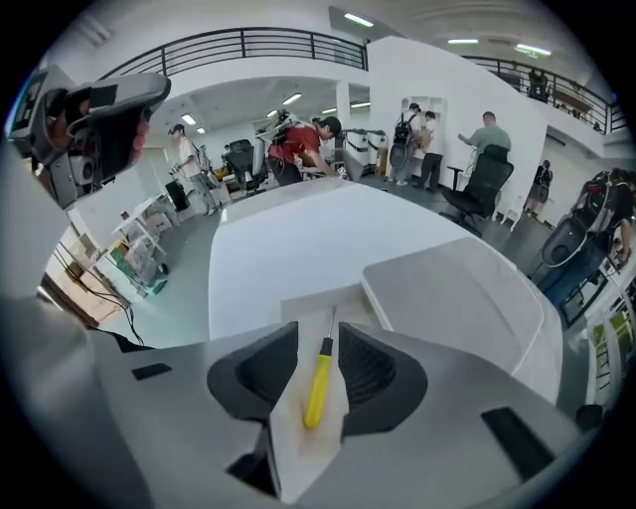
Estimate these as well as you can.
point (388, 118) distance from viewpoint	2.63 metres
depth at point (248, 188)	2.21 metres
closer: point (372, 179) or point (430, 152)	Point (430, 152)
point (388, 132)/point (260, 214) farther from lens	Point (388, 132)
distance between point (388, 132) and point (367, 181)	1.47 metres
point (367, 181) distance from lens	2.93 metres
